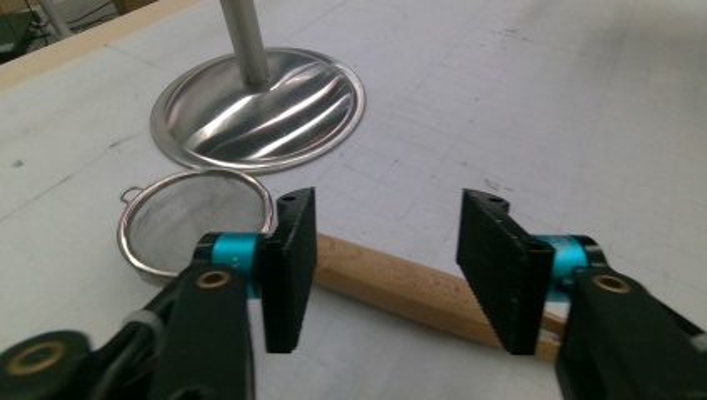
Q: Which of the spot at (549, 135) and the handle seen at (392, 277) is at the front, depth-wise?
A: the handle seen at (392, 277)
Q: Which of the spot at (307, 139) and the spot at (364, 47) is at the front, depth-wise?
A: the spot at (307, 139)
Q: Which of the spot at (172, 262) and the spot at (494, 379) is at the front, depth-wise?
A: the spot at (494, 379)
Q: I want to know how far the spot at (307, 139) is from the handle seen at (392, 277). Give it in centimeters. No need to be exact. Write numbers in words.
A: eleven centimetres
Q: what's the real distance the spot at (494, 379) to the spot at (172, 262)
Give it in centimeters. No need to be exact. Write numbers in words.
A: fifteen centimetres
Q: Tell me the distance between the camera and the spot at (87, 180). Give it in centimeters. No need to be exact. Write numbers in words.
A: twenty-one centimetres
